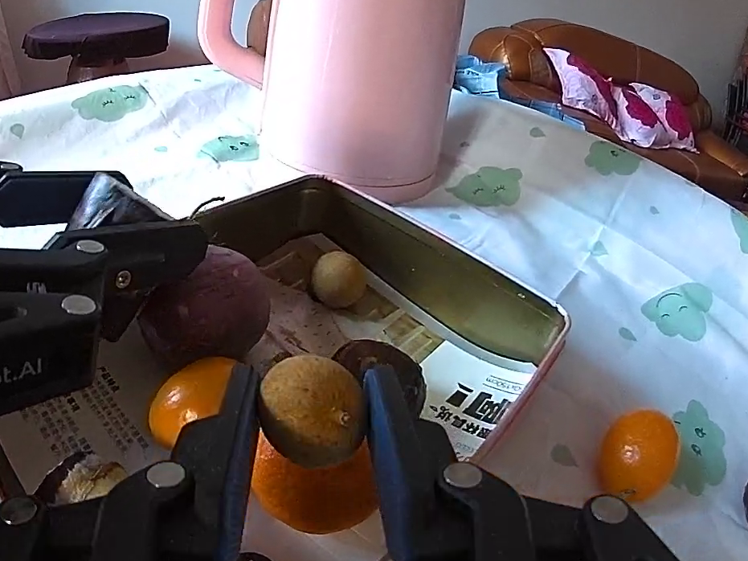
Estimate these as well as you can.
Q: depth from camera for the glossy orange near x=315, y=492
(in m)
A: 0.124 meters
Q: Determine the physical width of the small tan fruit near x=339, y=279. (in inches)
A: 1.1 inches
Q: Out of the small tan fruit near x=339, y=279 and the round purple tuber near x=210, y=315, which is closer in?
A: the round purple tuber
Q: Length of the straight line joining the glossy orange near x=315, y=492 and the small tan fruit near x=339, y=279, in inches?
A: 4.5 inches
